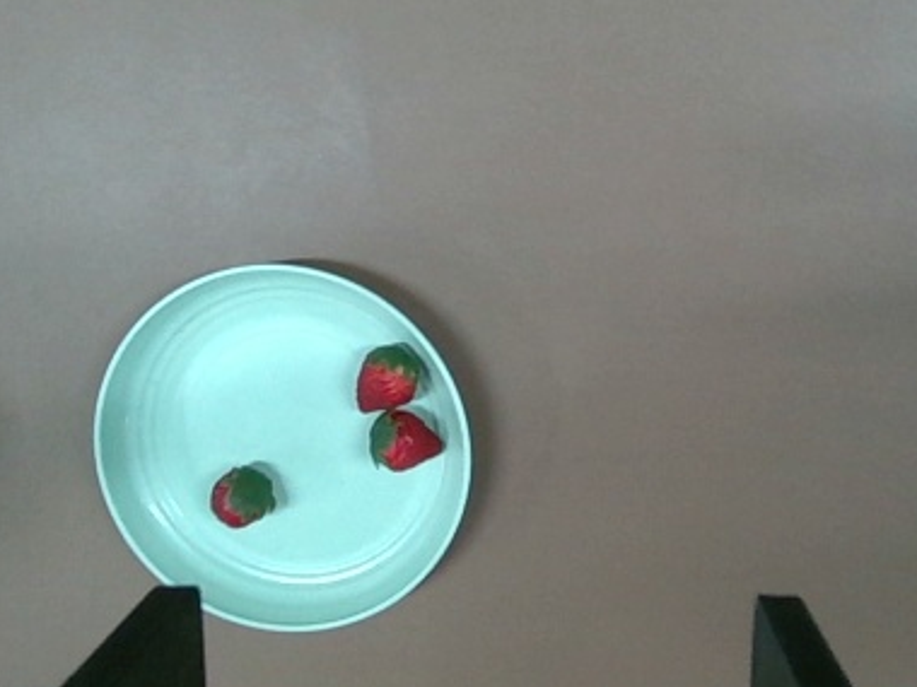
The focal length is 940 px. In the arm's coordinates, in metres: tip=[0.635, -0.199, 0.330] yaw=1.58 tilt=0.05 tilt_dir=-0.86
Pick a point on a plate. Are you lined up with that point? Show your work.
Plate: at (220, 370)
Spot straight below the gripper: (544, 336)
Gap right in the image ≈ -0.172 m
Gap up in the image ≈ -0.016 m
Image right, in the arm's axes = (cos(yaw), sin(yaw)) = (cos(1.58), sin(1.58)) = (-0.009, 1.000)
Image up, in the arm's axes = (-sin(yaw), cos(yaw)) = (-1.000, -0.009)
Move = gap right × image right + gap up × image up = -0.172 × (-0.009, 1.000) + (-0.016) × (-1.000, -0.009) = (0.018, -0.172) m
Goal = tip + move = (0.635, -0.199) + (0.018, -0.172) = (0.653, -0.371) m
Length of the move = √(0.018² + (-0.172)²) = 0.173 m
Lined up (within 0.02 m)? 0.173 ≥ 0.02, so no
